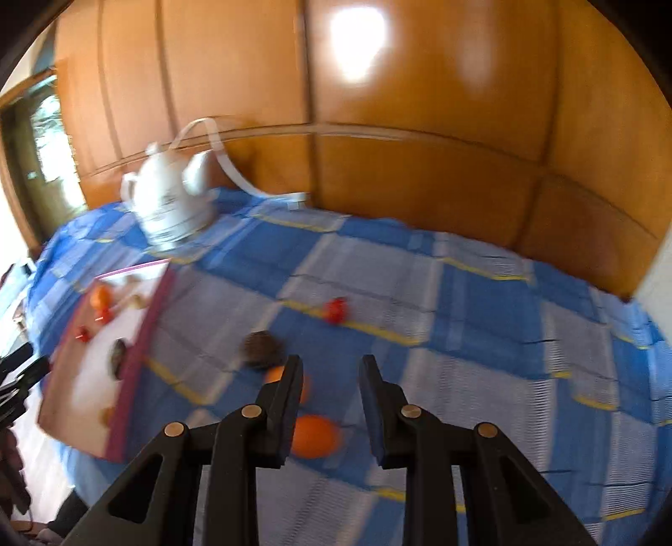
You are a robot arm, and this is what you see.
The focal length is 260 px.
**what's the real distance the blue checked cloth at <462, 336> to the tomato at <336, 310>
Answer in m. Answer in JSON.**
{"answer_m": 0.149}

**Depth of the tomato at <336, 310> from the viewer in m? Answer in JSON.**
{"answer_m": 0.278}

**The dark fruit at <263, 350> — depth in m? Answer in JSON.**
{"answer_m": 0.243}

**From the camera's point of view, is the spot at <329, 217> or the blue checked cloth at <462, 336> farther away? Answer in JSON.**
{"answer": "spot at <329, 217>"}

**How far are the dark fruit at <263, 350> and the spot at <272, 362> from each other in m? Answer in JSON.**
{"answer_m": 0.015}

